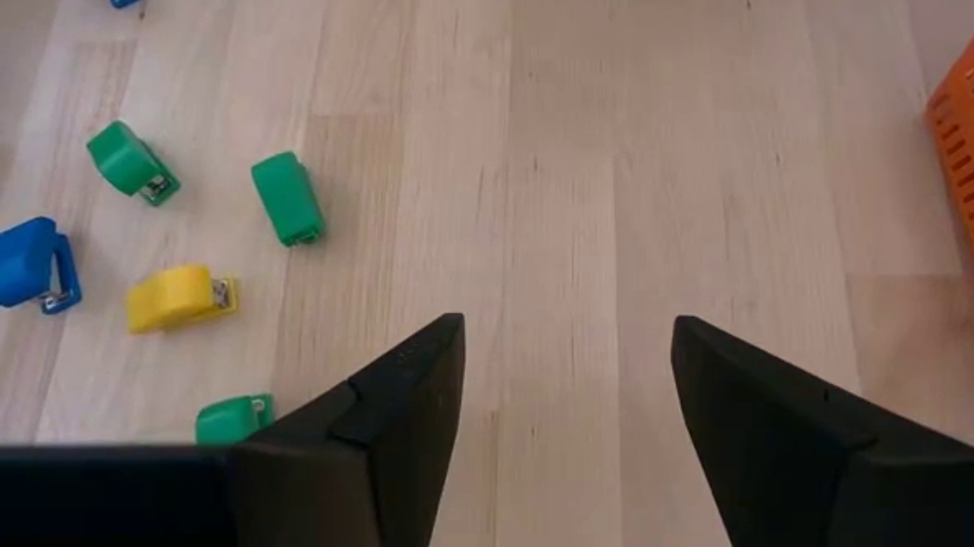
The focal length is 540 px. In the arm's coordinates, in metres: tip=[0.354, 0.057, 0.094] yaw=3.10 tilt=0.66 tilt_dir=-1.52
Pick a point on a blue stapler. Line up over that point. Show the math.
Blue stapler: pixel (35, 243)
Spot straight below the gripper: (569, 376)
Error right in the picture ~ -0.217 m
Error up in the picture ~ 0.050 m
Picture right, in the arm's axes = (cos(yaw), sin(yaw)) = (cos(3.10), sin(3.10)) = (-0.999, 0.042)
Picture up, in the arm's axes = (-sin(yaw), cos(yaw)) = (-0.042, -0.999)
Move = error right * picture right + error up * picture up = -0.217 * (-0.999, 0.042) + 0.050 * (-0.042, -0.999) = (0.215, -0.059) m
New position = tip + move = (0.354, 0.057) + (0.215, -0.059) = (0.569, -0.002) m
Length of the move = sqrt(0.215**2 + (-0.059)**2) = 0.223 m
Lined up before the move (within 0.02 m)? 0.223 >= 0.02, so no
